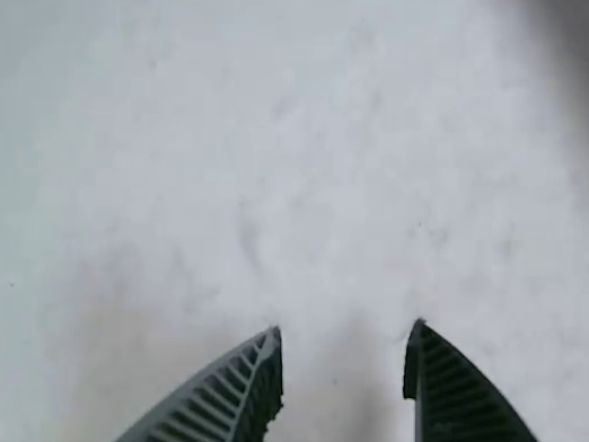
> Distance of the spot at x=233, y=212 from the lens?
196 mm, roughly.
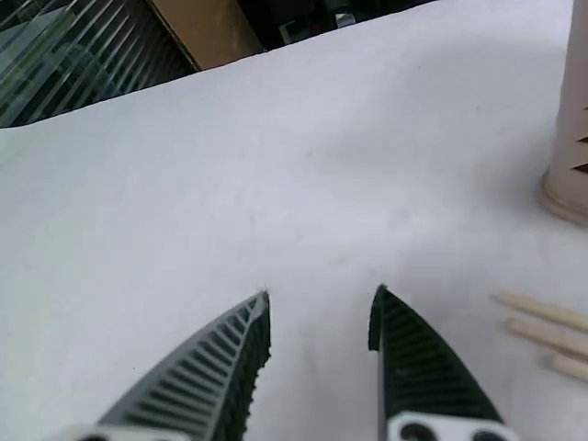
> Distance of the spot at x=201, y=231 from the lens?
278 mm, roughly.
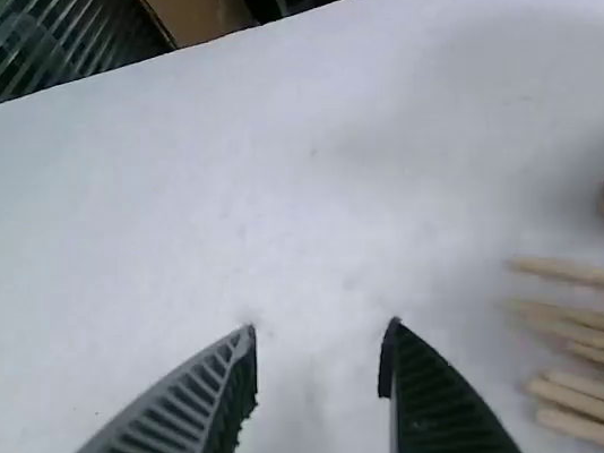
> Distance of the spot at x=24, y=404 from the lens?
248 mm, roughly.
